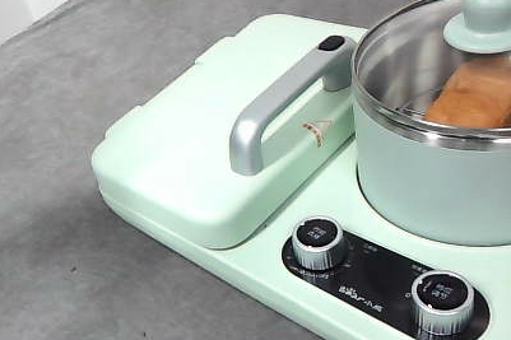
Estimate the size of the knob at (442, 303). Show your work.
Actual size ≈ 3.6 cm
Endpoints: (442, 271), (442, 334)
Apparent size = 334 - 271 = 63 px
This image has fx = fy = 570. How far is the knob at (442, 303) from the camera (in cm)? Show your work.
Depth = focal length · actual size / apparent size = 570 · 3.6 / 63 = 32.6 cm
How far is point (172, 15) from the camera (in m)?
0.815
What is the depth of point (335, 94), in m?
0.448
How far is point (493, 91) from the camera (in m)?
0.336
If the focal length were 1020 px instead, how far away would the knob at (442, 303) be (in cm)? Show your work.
Depth = focal length · actual size / apparent size = 1020 · 3.6 / 63 = 58.3 cm
